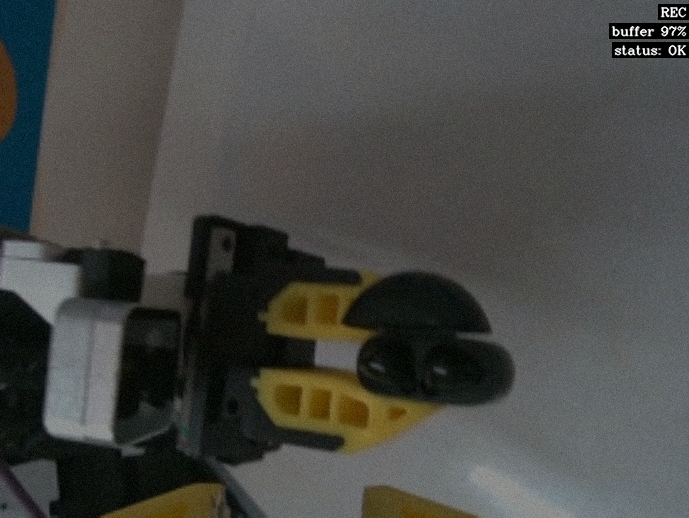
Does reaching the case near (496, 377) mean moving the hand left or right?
right

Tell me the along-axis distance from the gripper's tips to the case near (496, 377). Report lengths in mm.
61mm

